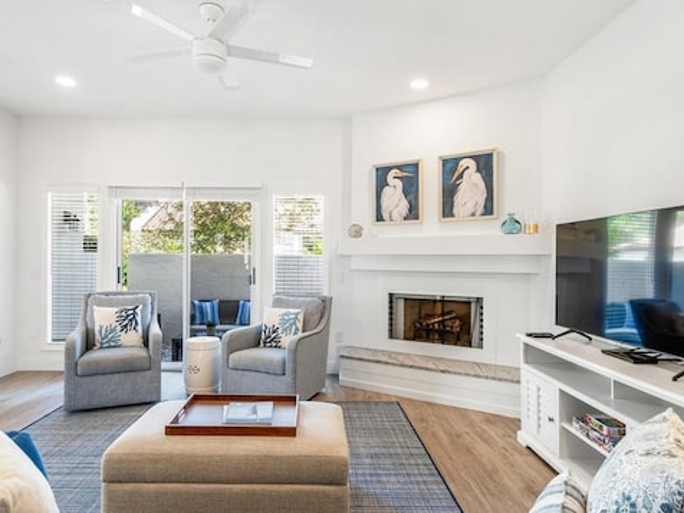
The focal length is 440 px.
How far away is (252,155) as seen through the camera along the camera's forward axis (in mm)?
4689

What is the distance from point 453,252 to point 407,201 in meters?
0.70

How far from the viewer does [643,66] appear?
2598 mm

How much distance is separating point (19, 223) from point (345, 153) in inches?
142

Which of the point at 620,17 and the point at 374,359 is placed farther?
the point at 374,359

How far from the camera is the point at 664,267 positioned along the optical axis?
2126mm

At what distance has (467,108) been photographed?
3997mm

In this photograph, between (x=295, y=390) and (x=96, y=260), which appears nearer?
(x=295, y=390)

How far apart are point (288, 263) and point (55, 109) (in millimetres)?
2863

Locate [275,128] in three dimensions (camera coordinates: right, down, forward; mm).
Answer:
(-732, -1387, 4692)

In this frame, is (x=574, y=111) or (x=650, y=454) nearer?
(x=650, y=454)

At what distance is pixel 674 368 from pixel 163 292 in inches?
176

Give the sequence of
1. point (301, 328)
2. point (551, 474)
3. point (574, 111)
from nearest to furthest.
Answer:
point (551, 474), point (574, 111), point (301, 328)

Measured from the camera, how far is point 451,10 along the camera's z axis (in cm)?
262

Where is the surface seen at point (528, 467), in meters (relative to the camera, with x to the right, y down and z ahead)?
(1.09, 1.25, 2.64)

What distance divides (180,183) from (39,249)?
1.68 meters

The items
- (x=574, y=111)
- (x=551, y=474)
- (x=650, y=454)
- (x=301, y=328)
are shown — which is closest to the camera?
(x=650, y=454)

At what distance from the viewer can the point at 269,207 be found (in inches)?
185

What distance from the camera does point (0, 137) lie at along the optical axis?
167 inches

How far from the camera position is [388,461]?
104 inches

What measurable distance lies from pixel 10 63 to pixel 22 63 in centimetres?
9

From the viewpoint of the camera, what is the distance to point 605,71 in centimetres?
292

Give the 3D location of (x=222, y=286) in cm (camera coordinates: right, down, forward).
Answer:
(-136, 34, 484)
